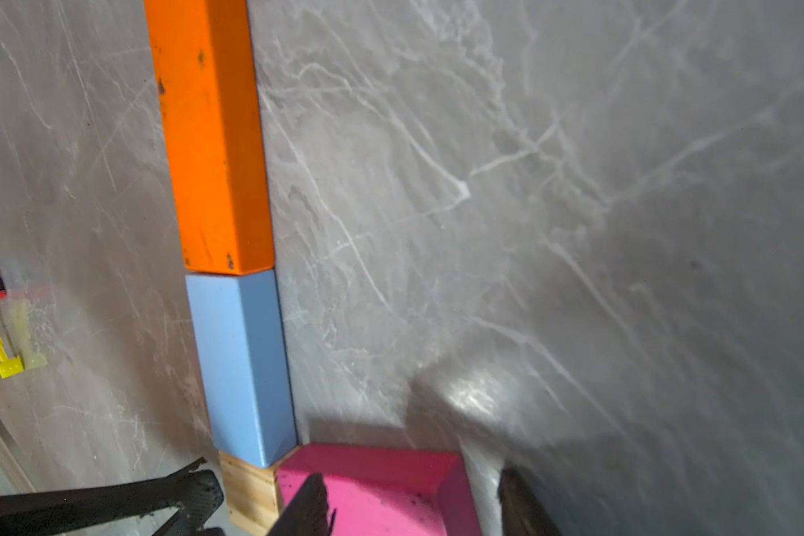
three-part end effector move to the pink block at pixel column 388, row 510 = left: 0.8 cm, then down: 0.8 cm, then forward: 0.1 cm
